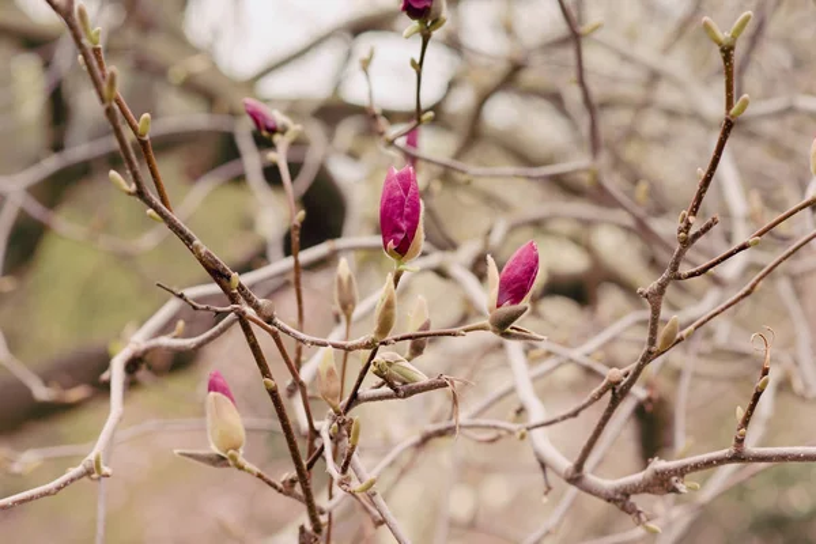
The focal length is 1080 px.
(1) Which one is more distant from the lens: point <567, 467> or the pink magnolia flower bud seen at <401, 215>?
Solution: Point <567, 467>
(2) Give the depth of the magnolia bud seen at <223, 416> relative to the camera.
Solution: 527 millimeters
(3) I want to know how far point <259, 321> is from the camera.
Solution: 479 millimeters
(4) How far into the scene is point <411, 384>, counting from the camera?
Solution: 485 millimeters
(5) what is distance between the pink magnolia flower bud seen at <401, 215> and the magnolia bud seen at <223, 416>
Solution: 133 millimeters
